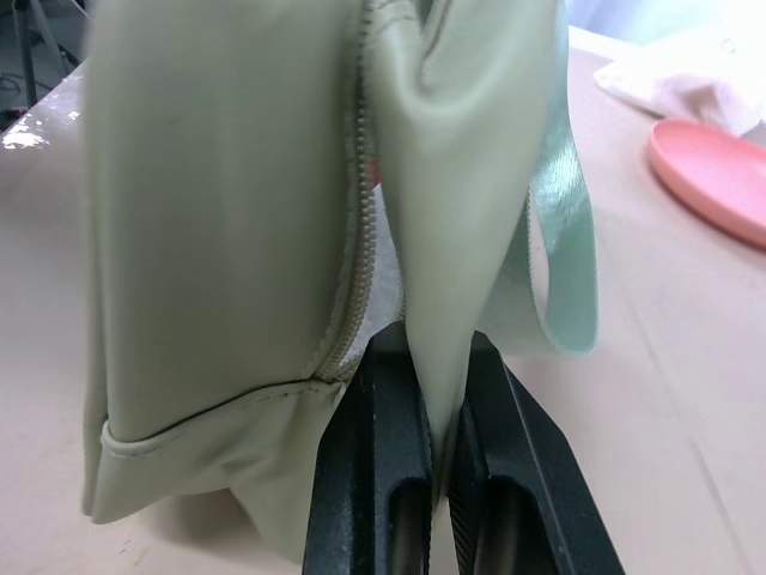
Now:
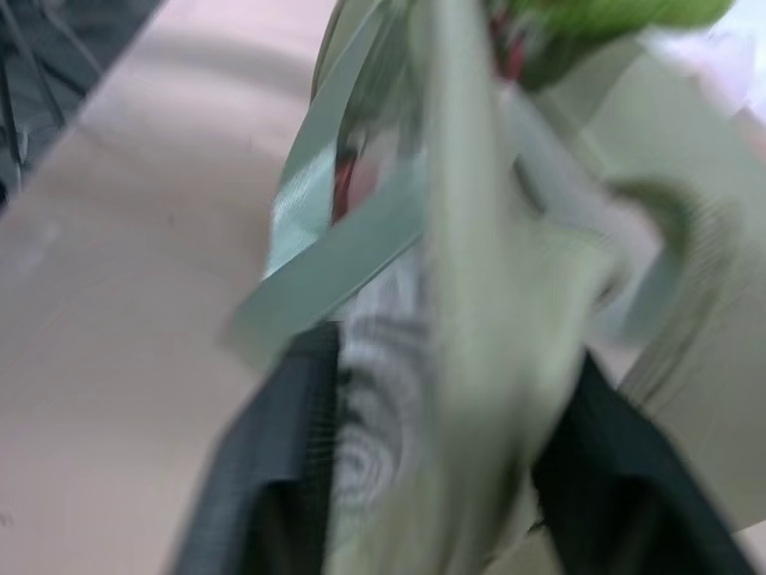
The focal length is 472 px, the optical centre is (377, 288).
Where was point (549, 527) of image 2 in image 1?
on the gripper
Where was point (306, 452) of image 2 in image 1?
on the gripper
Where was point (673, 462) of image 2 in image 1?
on the gripper
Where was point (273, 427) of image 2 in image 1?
on the gripper
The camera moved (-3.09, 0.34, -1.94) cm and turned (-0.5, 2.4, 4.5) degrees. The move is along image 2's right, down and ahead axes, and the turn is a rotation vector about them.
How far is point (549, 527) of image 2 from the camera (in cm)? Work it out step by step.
Same point in image 1: it moves with the camera, so can't triangulate
Estimated depth ≈ 6.3 cm
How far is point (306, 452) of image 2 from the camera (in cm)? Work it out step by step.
Same point in image 1: it moves with the camera, so can't triangulate
Estimated depth ≈ 6.1 cm
